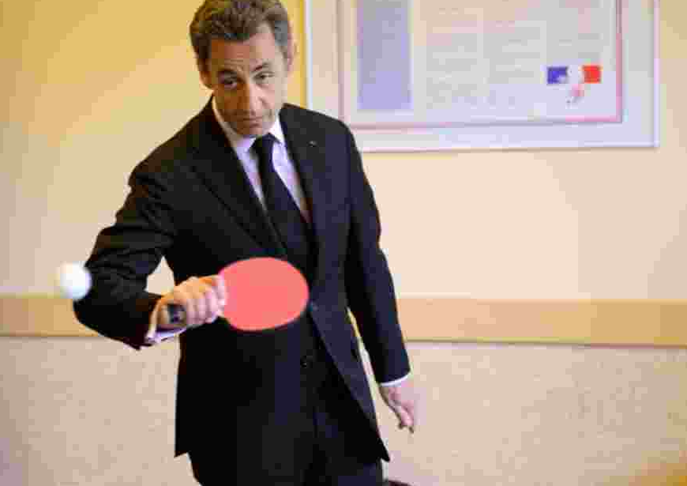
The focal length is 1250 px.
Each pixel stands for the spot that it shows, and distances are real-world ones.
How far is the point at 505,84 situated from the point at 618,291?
70 centimetres

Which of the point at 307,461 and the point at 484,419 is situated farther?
the point at 484,419

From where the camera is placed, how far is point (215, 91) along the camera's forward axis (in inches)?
91.7

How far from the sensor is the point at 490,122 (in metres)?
3.76

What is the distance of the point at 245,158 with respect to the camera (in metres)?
2.42

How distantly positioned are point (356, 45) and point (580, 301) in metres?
1.03

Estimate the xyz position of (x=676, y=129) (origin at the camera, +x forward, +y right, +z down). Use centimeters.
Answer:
(365, 97, -33)

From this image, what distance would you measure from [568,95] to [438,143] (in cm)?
41

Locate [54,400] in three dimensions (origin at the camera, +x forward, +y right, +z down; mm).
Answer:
(4161, -961, 523)

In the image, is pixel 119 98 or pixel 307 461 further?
pixel 119 98

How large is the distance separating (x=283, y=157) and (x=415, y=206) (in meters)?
1.43

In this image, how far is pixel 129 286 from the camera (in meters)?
2.23

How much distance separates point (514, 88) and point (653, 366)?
3.04ft

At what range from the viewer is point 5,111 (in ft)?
13.5

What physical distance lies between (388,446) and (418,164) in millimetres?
885

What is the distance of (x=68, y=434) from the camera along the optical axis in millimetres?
4166

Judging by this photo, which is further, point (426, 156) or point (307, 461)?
point (426, 156)

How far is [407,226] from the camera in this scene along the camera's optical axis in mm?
3864

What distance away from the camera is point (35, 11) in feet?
13.3

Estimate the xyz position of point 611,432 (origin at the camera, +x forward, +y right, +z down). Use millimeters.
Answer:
(3773, 807, 571)

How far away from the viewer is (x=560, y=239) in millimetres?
3765
